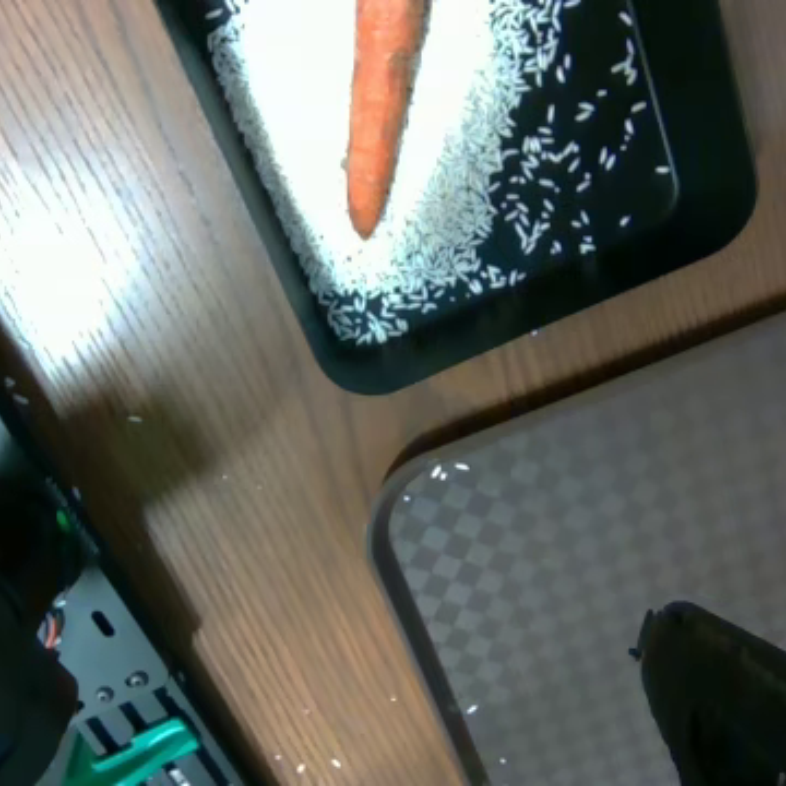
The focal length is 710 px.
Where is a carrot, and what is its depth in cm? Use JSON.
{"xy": [380, 57], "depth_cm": 26.9}
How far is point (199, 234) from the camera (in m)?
0.311
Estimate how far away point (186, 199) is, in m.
0.306
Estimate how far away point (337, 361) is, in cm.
32.5
